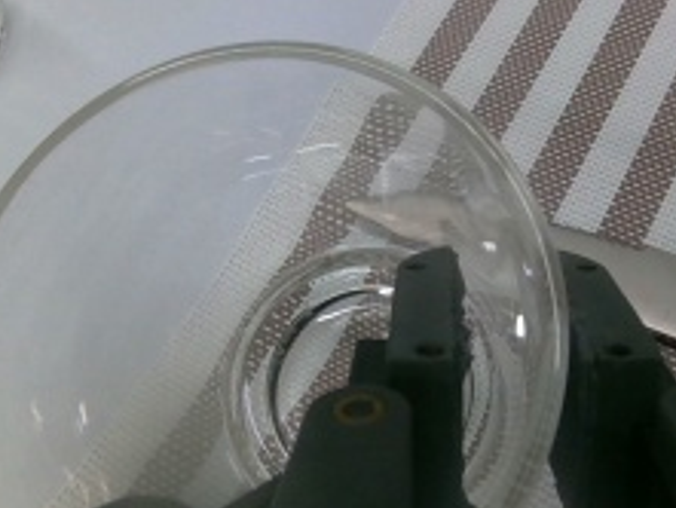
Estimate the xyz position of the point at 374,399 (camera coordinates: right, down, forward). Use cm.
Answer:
(0.4, 1.6, 7.5)

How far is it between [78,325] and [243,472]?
5.8 centimetres

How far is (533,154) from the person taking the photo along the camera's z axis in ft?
0.565

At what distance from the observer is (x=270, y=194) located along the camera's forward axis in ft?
0.610

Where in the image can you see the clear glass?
(96, 280)

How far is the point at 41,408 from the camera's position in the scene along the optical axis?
0.174 meters

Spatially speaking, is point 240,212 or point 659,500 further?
point 240,212

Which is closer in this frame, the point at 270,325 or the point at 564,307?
the point at 564,307

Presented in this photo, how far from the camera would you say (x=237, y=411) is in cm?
16.5

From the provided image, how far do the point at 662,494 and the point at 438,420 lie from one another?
0.026 meters

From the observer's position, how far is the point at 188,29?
21.7cm

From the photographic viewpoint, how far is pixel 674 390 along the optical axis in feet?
0.231

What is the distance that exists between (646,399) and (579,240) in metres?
0.090

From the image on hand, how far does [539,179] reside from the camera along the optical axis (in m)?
0.169

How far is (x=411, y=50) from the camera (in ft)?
0.637

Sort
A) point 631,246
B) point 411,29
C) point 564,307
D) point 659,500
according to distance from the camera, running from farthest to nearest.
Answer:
point 411,29 > point 631,246 > point 564,307 > point 659,500

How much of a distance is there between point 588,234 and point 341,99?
76mm

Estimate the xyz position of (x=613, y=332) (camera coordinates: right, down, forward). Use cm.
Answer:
(3.4, 1.0, 7.9)
